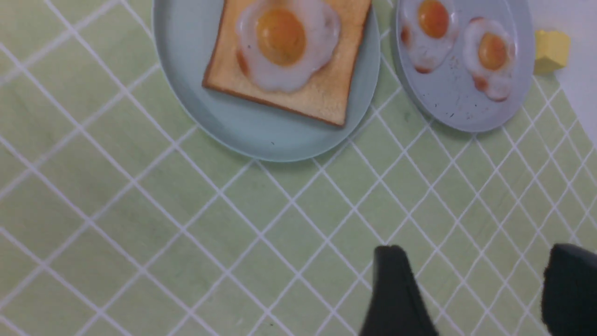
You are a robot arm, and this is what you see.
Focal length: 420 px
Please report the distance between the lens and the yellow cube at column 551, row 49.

470 mm

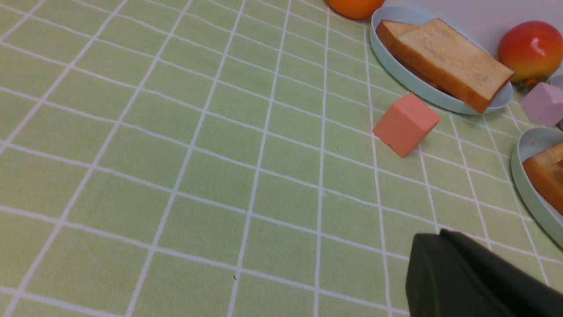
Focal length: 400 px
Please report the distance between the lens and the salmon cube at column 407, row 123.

335 mm

